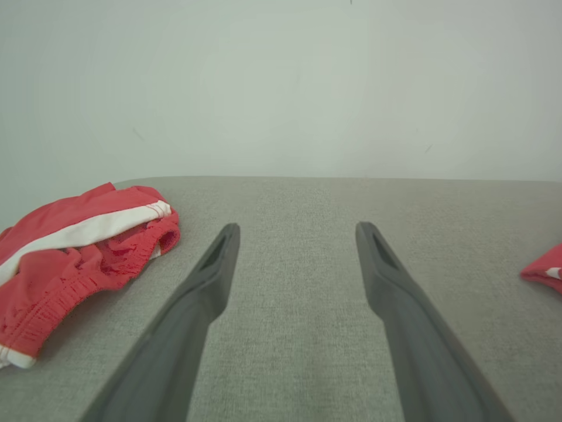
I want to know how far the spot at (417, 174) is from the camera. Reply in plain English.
The camera is 57.9 centimetres from the spot at (417, 174).
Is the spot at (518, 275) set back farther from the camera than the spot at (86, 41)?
No
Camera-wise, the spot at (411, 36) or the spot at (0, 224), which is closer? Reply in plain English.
It's the spot at (411, 36).
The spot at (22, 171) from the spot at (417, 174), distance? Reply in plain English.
Around 85.3 centimetres, point to point.
